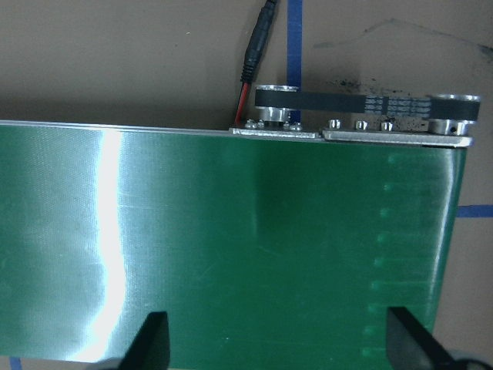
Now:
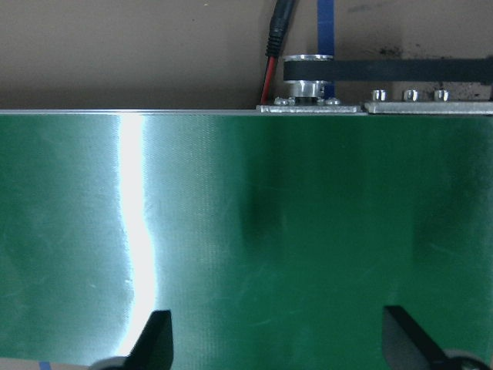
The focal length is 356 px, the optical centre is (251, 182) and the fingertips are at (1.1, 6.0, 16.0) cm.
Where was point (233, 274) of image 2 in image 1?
[205, 277]
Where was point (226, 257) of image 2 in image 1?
[198, 260]
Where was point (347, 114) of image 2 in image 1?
[307, 139]
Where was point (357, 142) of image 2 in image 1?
[314, 164]
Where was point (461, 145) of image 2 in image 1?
[401, 170]
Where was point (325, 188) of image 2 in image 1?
[286, 203]
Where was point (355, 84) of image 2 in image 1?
[318, 111]
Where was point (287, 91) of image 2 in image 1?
[258, 115]
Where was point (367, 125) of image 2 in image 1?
[324, 149]
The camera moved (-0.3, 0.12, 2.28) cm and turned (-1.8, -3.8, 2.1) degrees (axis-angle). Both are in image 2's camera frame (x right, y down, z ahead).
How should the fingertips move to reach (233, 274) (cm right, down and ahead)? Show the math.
In image 1: (205, 277)
Lens distortion: small
Without the rotation = (205, 277) rotated by (1.8, 3.8, -2.1) degrees = (232, 266)
Parallax in y = 266 - 274 = -8 px, too small to triangulate
Depth ≈ 19.4 cm
Right of the camera = (x - centre x) * depth / focal length = (233 - 251) * 19.4 / 356 = -1.0 cm
Down from the camera = (y - centre y) * depth / focal length = (274 - 182) * 19.4 / 356 = 5.0 cm
From the fingertips = (right, down, depth) - fingertips = (-1.0, 5.0, 19.4) - (1.1, 6.0, 16.0) = (-2.1, -1.0, 3.4) cm
Between the fingers? no
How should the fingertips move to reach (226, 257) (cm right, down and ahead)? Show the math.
In image 1: (198, 260)
Lens distortion: small
Without the rotation = (198, 260) rotated by (1.8, 3.8, -2.1) degrees = (225, 249)
Parallax in y = 249 - 257 = -8 px, too small to triangulate
Depth ≈ 19.2 cm
Right of the camera = (x - centre x) * depth / focal length = (226 - 251) * 19.2 / 356 = -1.3 cm
Down from the camera = (y - centre y) * depth / focal length = (257 - 182) * 19.2 / 356 = 4.0 cm
From the fingertips = (right, down, depth) - fingertips = (-1.3, 4.0, 19.2) - (1.1, 6.0, 16.0) = (-2.4, -2.0, 3.2) cm
Between the fingers? no
